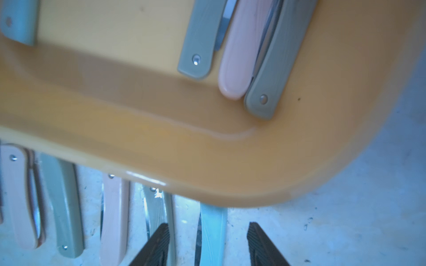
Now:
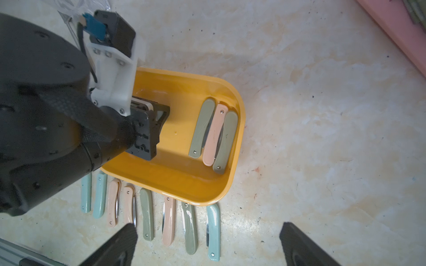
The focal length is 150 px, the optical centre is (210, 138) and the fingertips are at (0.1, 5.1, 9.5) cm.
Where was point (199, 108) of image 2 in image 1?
out of view
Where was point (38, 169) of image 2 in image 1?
out of view
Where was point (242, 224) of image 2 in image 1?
[271, 229]
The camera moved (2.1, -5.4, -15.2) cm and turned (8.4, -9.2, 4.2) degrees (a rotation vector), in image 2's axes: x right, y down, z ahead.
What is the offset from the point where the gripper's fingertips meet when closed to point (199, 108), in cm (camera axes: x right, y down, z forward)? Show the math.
Same point in image 1: out of view, so can't triangulate
Depth ≈ 26.2 cm
Right of the camera ≈ -1.9 cm
Down from the camera ≈ -4.9 cm
Offset = (right, down, depth) − fingertips = (-1.9, -4.9, 26.2) − (0.1, 5.1, 9.5) = (-2.0, -10.0, 16.7) cm
Would closing now pinch that exact spot? no
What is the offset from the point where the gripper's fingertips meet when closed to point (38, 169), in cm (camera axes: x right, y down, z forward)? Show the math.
Same point in image 1: out of view, so can't triangulate
Depth ≈ 10.3 cm
Right of the camera = (x − centre x) × depth / focal length = (38 − 210) × 10.3 / 150 = -11.8 cm
Down from the camera = (y − centre y) × depth / focal length = (169 − 138) × 10.3 / 150 = 2.1 cm
Offset = (right, down, depth) − fingertips = (-11.8, 2.1, 10.3) − (0.1, 5.1, 9.5) = (-11.9, -3.0, 0.8) cm
Would closing now pinch that exact spot? no
